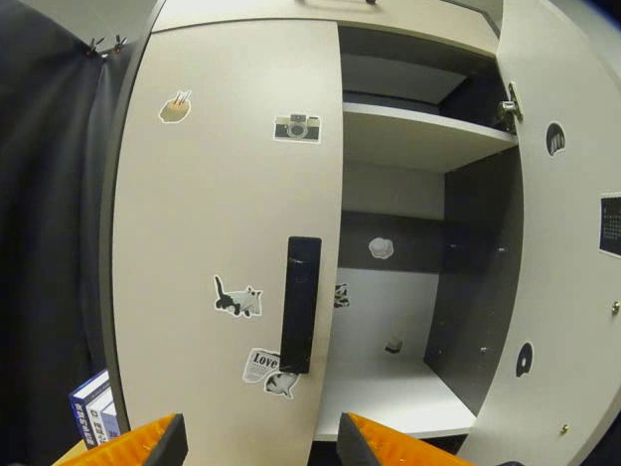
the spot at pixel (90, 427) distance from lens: 37.1 cm
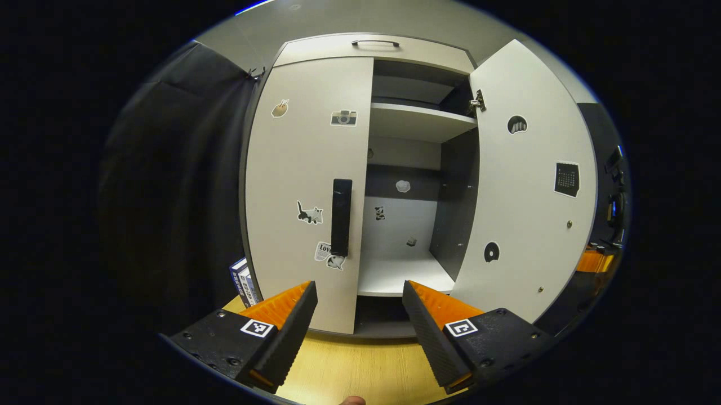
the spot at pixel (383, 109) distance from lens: 33.1 cm
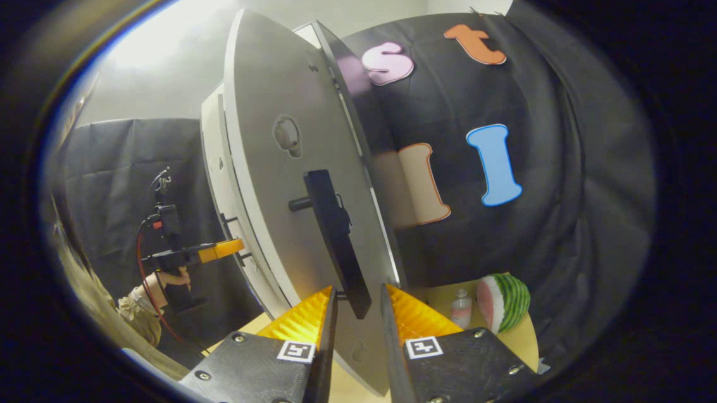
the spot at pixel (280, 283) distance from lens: 13.2 cm
